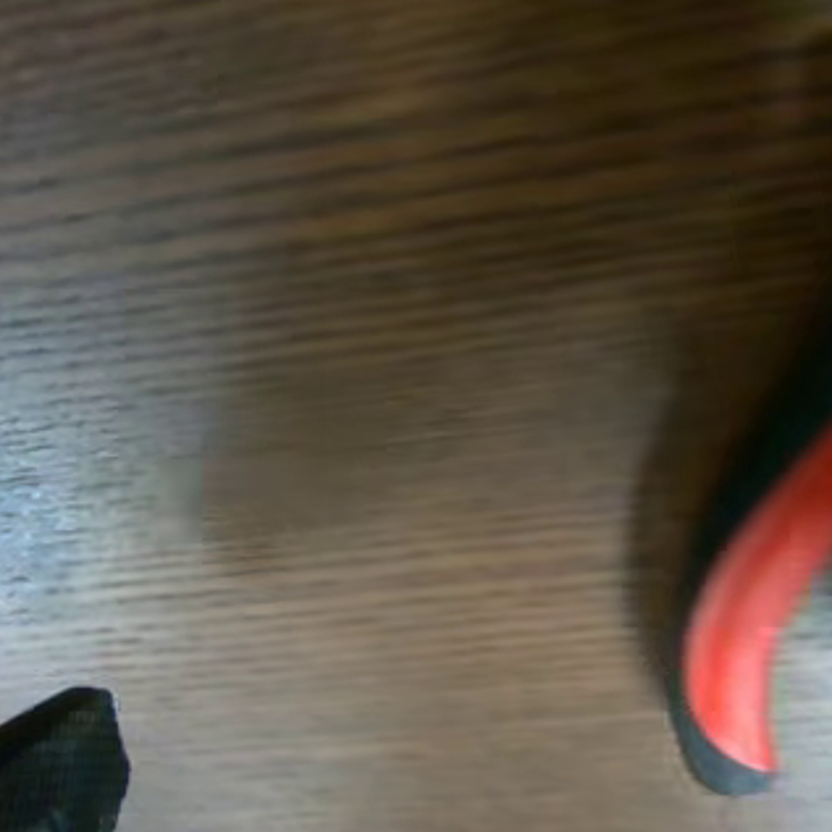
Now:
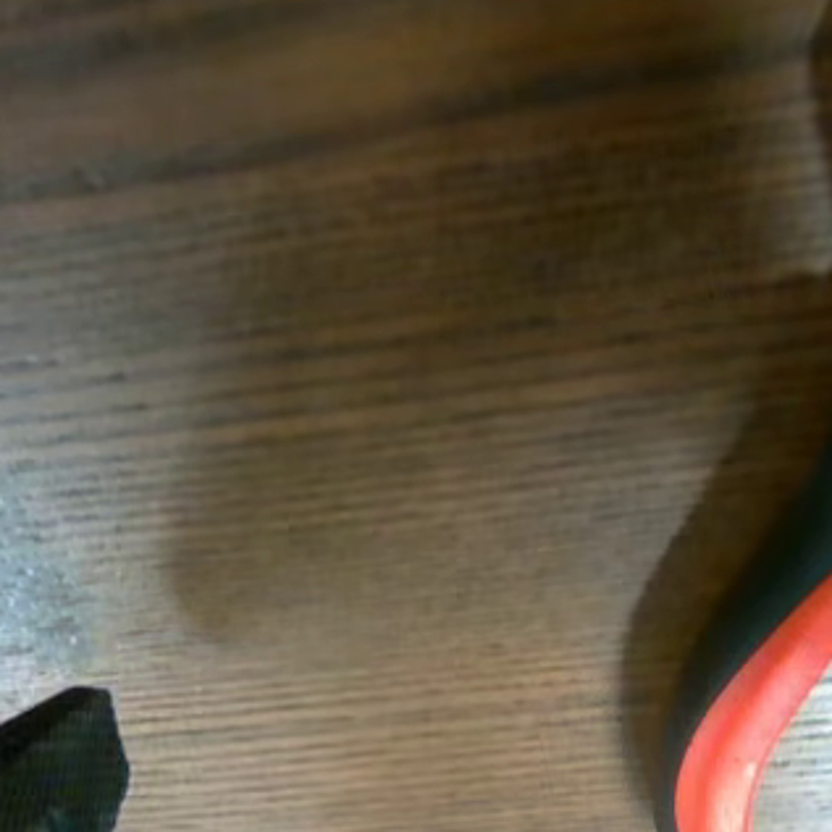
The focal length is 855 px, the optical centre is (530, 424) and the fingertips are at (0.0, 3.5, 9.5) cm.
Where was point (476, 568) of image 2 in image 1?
[460, 408]
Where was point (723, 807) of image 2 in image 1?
[739, 682]
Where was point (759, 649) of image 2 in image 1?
[781, 494]
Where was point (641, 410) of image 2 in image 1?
[644, 215]
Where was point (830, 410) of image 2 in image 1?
out of view
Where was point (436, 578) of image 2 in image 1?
[416, 421]
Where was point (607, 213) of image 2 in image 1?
out of view
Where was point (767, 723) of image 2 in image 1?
[789, 587]
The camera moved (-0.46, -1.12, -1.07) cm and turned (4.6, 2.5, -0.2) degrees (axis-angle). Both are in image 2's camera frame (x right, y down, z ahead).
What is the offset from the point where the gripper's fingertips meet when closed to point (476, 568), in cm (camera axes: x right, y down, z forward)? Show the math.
Same point in image 1: (460, 408)
Lens distortion: small
Without the rotation = (460, 408) rotated by (-4.6, -2.5, 0.2) degrees = (422, 476)
Shift in y = 476 - 568 = -92 px
Pixels from centre = 476 - 424 = 52 px
Depth = (focal length * move down - pixels from centre * move ahead) / shift = (855 * (-1.12) - 52 * (-1.07)) / (-92) = (-957.6 - (-55.64)) / (-92) = -901.96 / (-92) = 9.8 cm
Right of the camera = (x - centre x) * depth / focal length = (476 - 530) * 9.8 / 855 = -0.6 cm
Down from the camera = (y - centre y) * depth / focal length = (568 - 424) * 9.8 / 855 = 1.7 cm
Offset = (right, down, depth) - fingertips = (-0.6, 1.7, 9.8) - (0.0, 3.5, 9.5) = (-0.6, -1.8, 0.3) cm
Would closing now pinch that exact spot? maybe
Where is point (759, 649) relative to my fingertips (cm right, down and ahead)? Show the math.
Same point in image 1: (781, 494)
Lens distortion: small
Without the rotation = (781, 494) rotated by (-4.6, -2.5, 0.2) degrees = (743, 563)
Shift in y = 563 - 649 = -86 px
Pixels from centre = 563 - 424 = 139 px
Depth = (focal length * move down - pixels from centre * move ahead) / shift = (855 * (-1.12) - 139 * (-1.07)) / (-86) = (-957.6 - (-148.73)) / (-86) = -808.87 / (-86) = 9.4 cm
Right of the camera = (x - centre x) * depth / focal length = (759 - 530) * 9.4 / 855 = 2.5 cm
Down from the camera = (y - centre y) * depth / focal length = (649 - 424) * 9.4 / 855 = 2.5 cm
Offset = (right, down, depth) - fingertips = (2.5, 2.5, 9.4) - (0.0, 3.5, 9.5) = (2.5, -1.0, -0.1) cm
Would closing now pinch that exact spot? maybe
